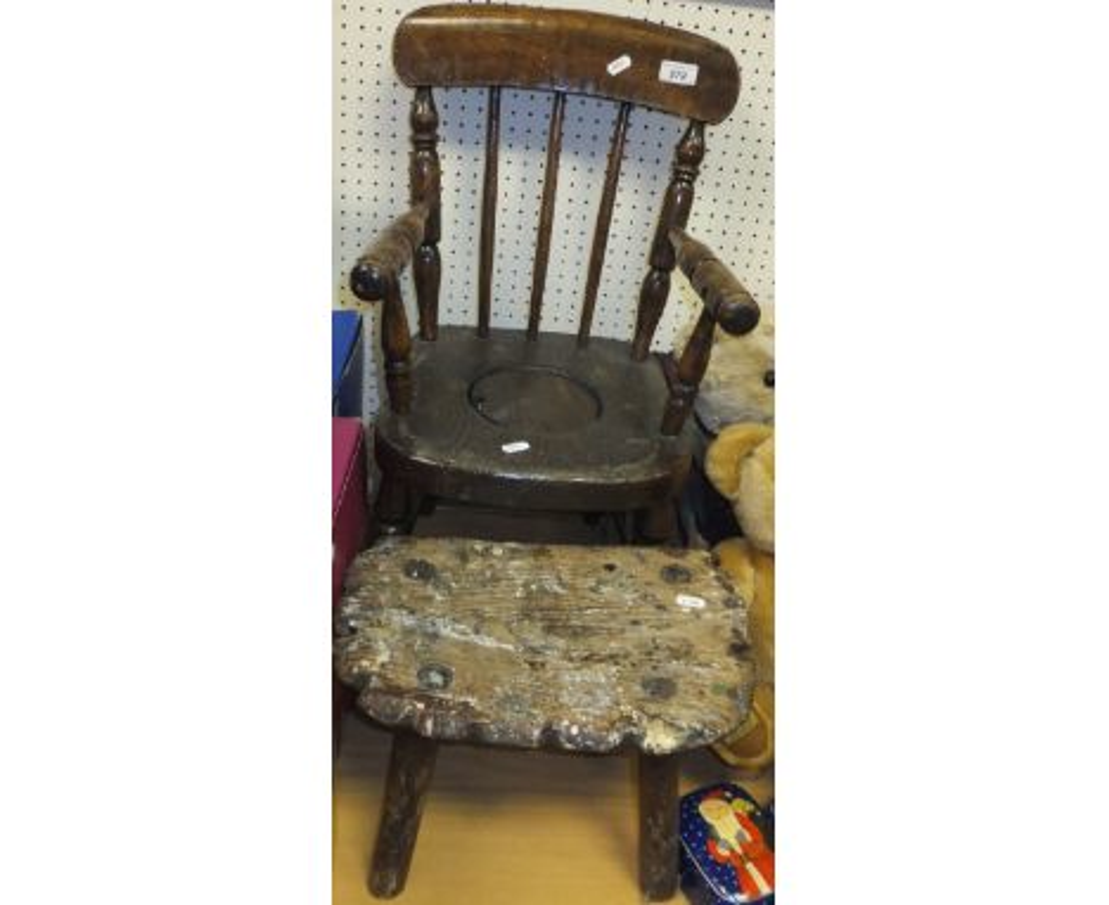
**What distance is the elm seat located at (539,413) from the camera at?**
135.6 centimeters

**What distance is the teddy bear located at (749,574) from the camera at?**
137.3 centimeters

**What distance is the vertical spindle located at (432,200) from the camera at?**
137.8 centimeters

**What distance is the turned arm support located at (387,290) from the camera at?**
116.1 centimeters

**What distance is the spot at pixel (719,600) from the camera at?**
118.4 centimeters

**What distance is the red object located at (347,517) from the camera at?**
127.9 centimeters

